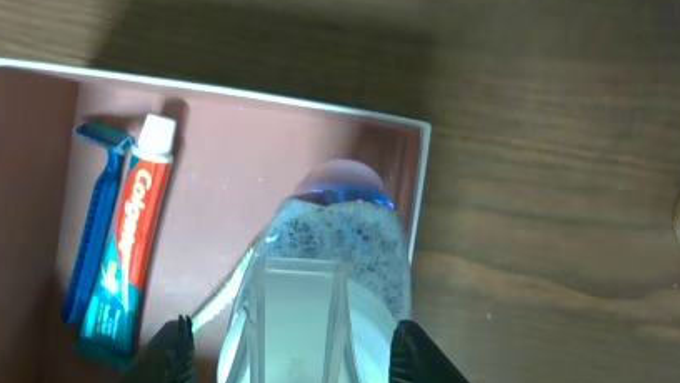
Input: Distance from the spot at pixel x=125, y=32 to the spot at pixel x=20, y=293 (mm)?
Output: 153 millimetres
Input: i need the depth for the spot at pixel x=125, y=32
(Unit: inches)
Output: 11.6 inches
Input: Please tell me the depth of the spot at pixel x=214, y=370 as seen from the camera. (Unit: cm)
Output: 30.7 centimetres
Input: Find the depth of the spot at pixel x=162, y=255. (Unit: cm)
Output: 30.2 centimetres
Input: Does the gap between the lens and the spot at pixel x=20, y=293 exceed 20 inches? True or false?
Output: false
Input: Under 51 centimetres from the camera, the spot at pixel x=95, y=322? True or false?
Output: true
